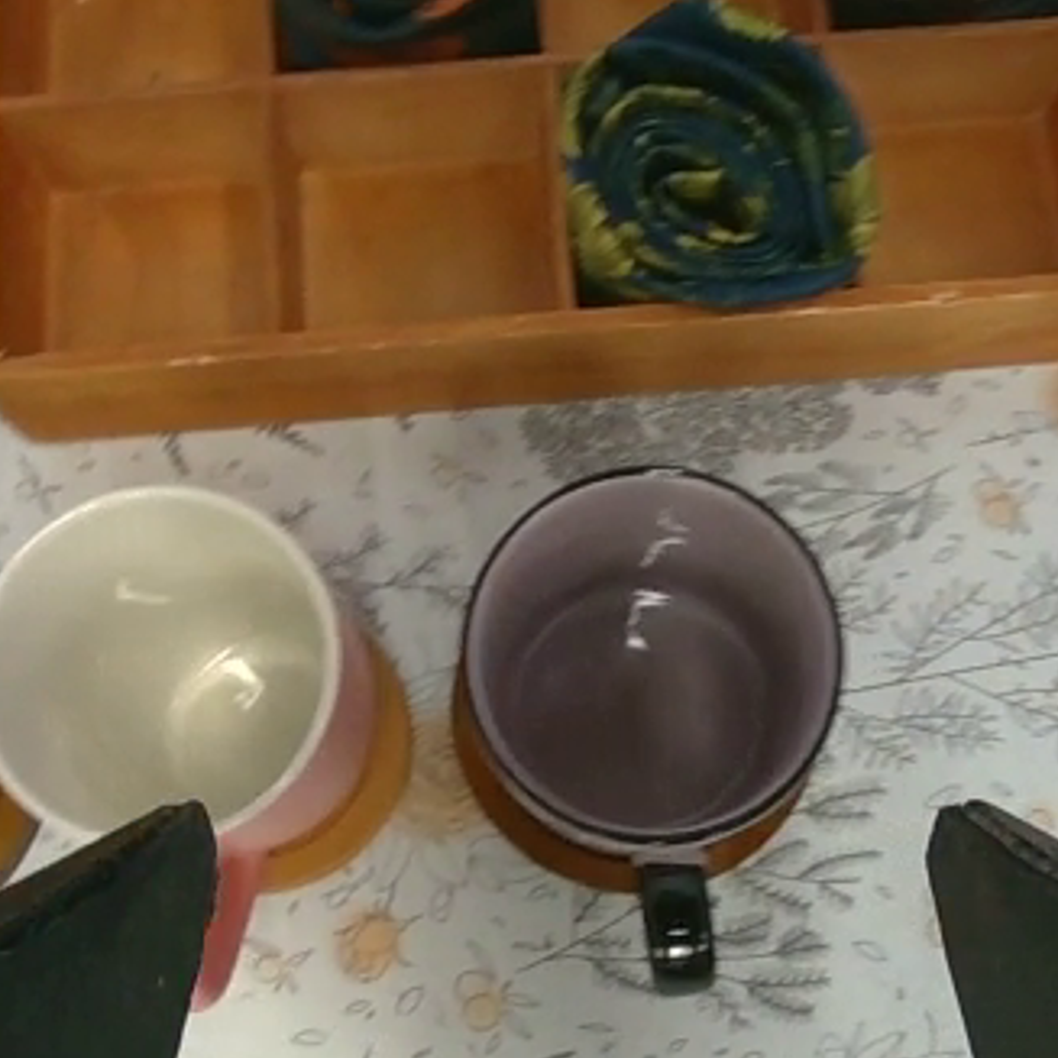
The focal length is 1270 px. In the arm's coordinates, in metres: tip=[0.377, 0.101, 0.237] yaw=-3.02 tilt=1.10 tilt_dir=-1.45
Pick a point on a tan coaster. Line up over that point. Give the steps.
Tan coaster: at (584, 875)
Going straight down, the gripper lands at: (583, 915)
Error right in the picture ≈ 0.000 m
Error up in the picture ≈ 0.011 m
Picture right, in the arm's axes = (cos(yaw), sin(yaw)) = (cos(-3.02), sin(-3.02)) = (-0.993, -0.121)
Picture up, in the arm's axes = (-sin(yaw), cos(yaw)) = (0.121, -0.993)
Move = error right × picture right + error up × picture up = 0.000 × (-0.993, -0.121) + 0.011 × (0.121, -0.993) = (0.001, -0.011) m
New position = tip + move = (0.377, 0.101) + (0.001, -0.011) = (0.378, 0.090) m
Distance to move = √(0.001² + (-0.011)²) = 0.011 m
Lined up already (within 0.02 m)? 0.011 < 0.02, so yes
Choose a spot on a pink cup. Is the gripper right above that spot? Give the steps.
Pink cup: at (166, 655)
Going straight down, the gripper lands at: (583, 915)
Error right in the picture ≈ -0.117 m
Error up in the picture ≈ 0.072 m
Picture right, in the arm's axes = (cos(yaw), sin(yaw)) = (cos(-3.02), sin(-3.02)) = (-0.993, -0.121)
Picture up, in the arm's axes = (-sin(yaw), cos(yaw)) = (0.121, -0.993)
Move = error right × picture right + error up × picture up = -0.117 × (-0.993, -0.121) + 0.072 × (0.121, -0.993) = (0.125, -0.057) m
New position = tip + move = (0.377, 0.101) + (0.125, -0.057) = (0.502, 0.044) m
Distance to move = √(0.125² + (-0.057)²) = 0.137 m
Lined up (within 0.02 m)? 0.137 ≥ 0.02, so no
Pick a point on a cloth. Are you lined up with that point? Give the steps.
Cloth: at (719, 169)
Going straight down, the gripper lands at: (583, 915)
Error right in the picture ≈ 0.042 m
Error up in the picture ≈ 0.217 m
Picture right, in the arm's axes = (cos(yaw), sin(yaw)) = (cos(-3.02), sin(-3.02)) = (-0.993, -0.121)
Picture up, in the arm's axes = (-sin(yaw), cos(yaw)) = (0.121, -0.993)
Move = error right × picture right + error up × picture up = 0.042 × (-0.993, -0.121) + 0.217 × (0.121, -0.993) = (-0.015, -0.221) m
New position = tip + move = (0.377, 0.101) + (-0.015, -0.221) = (0.362, -0.120) m
Distance to move = √((-0.015)² + (-0.221)²) = 0.222 m
Lined up (within 0.02 m)? 0.222 ≥ 0.02, so no
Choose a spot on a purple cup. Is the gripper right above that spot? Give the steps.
Purple cup: at (655, 655)
Going straight down, the gripper lands at: (583, 915)
Error right in the picture ≈ 0.021 m
Error up in the picture ≈ 0.075 m
Picture right, in the arm's axes = (cos(yaw), sin(yaw)) = (cos(-3.02), sin(-3.02)) = (-0.993, -0.121)
Picture up, in the arm's axes = (-sin(yaw), cos(yaw)) = (0.121, -0.993)
Move = error right × picture right + error up × picture up = 0.021 × (-0.993, -0.121) + 0.075 × (0.121, -0.993) = (-0.012, -0.077) m
New position = tip + move = (0.377, 0.101) + (-0.012, -0.077) = (0.365, 0.024) m
Distance to move = √((-0.012)² + (-0.077)²) = 0.078 m
Lined up (within 0.02 m)? 0.078 ≥ 0.02, so no
